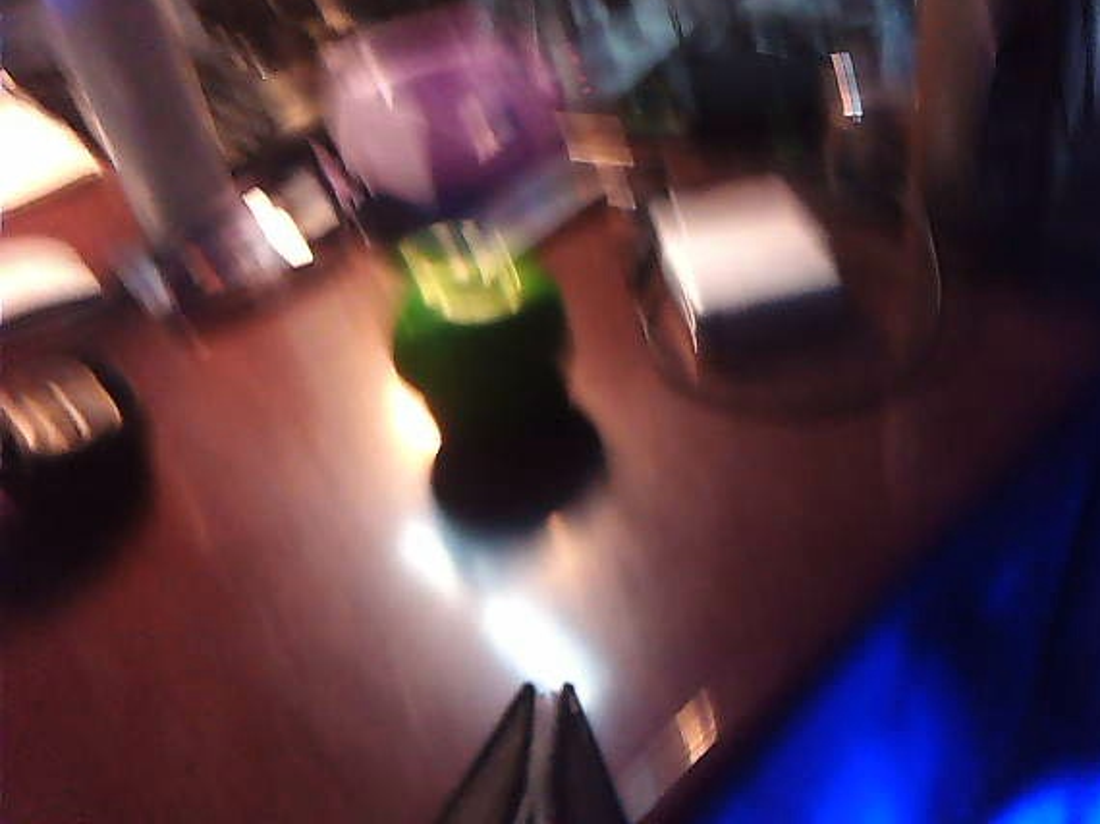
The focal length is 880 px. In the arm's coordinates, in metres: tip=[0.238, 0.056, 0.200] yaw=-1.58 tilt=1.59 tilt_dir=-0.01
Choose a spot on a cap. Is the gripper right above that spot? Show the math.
Cap: at (66, 431)
Going straight down, the gripper lands: below the image
Gap right in the image ≈ -0.245 m
Gap up in the image ≈ 0.238 m
Image right, in the arm's axes = (cos(yaw), sin(yaw)) = (cos(-1.58), sin(-1.58)) = (-0.009, -1.000)
Image up, in the arm's axes = (-sin(yaw), cos(yaw)) = (1.000, -0.009)
Move = gap right × image right + gap up × image up = -0.245 × (-0.009, -1.000) + 0.238 × (1.000, -0.009) = (0.240, 0.243) m
Target = tip + move = (0.238, 0.056) + (0.240, 0.243) = (0.478, 0.299) m
Distance to move = √(0.240² + 0.243²) = 0.342 m
Lined up (within 0.02 m)? 0.342 ≥ 0.02, so no
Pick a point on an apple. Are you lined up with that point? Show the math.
Apple: at (485, 350)
Going straight down, the gripper lands: below the image
Gap right in the image ≈ -0.064 m
Gap up in the image ≈ 0.249 m
Image right, in the arm's axes = (cos(yaw), sin(yaw)) = (cos(-1.58), sin(-1.58)) = (-0.009, -1.000)
Image up, in the arm's axes = (-sin(yaw), cos(yaw)) = (1.000, -0.009)
Move = gap right × image right + gap up × image up = -0.064 × (-0.009, -1.000) + 0.249 × (1.000, -0.009) = (0.250, 0.062) m
Target = tip + move = (0.238, 0.056) + (0.250, 0.062) = (0.488, 0.118) m
Distance to move = √(0.250² + 0.062²) = 0.258 m
Lined up (within 0.02 m)? 0.258 ≥ 0.02, so no
